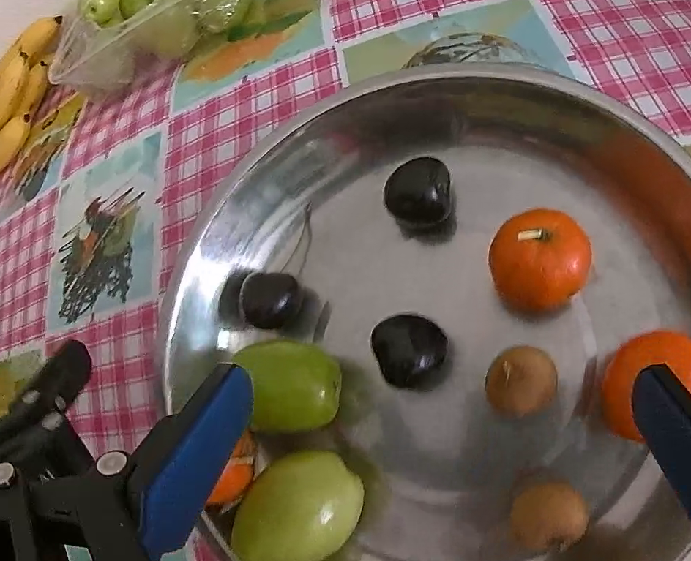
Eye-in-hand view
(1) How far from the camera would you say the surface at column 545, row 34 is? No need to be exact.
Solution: ~19 centimeters
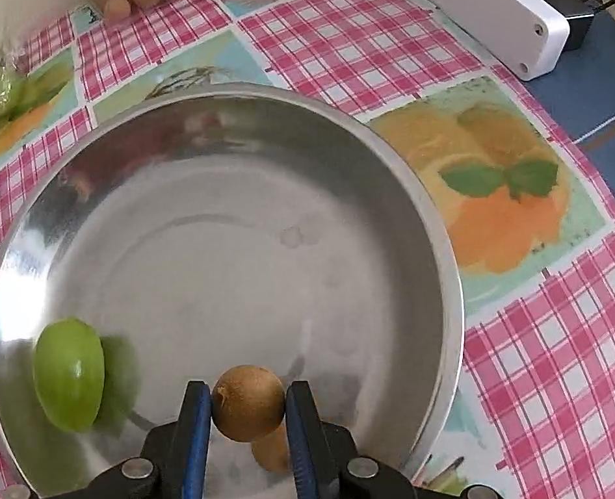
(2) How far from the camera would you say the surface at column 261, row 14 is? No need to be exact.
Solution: ~25 centimeters
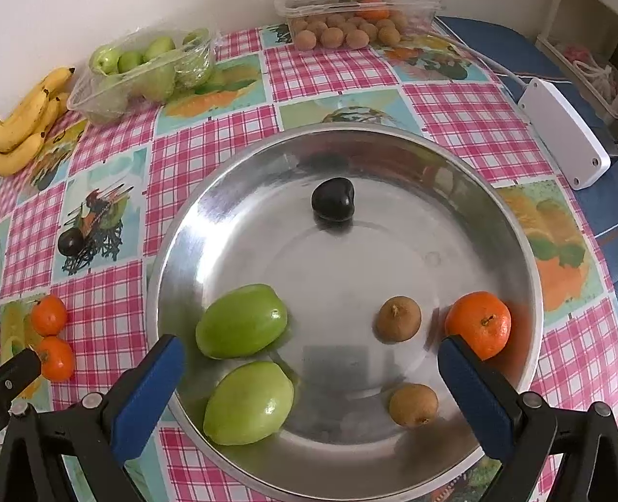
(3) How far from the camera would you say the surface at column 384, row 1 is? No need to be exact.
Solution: ~21 centimeters
